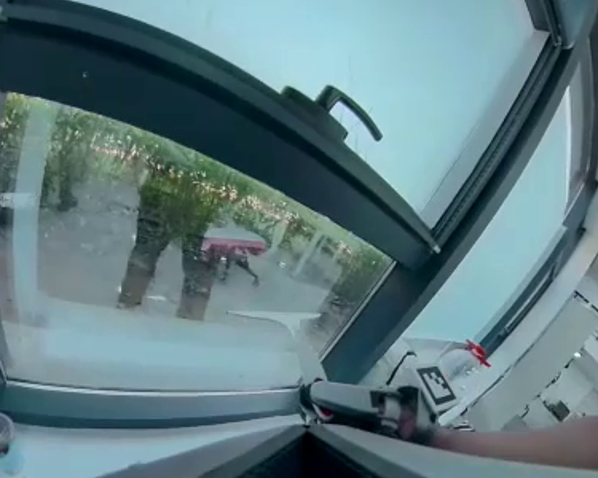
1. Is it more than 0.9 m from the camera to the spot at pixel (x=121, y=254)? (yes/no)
No
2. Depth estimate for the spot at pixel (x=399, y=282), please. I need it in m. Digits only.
0.628
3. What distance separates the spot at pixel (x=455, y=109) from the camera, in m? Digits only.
0.491
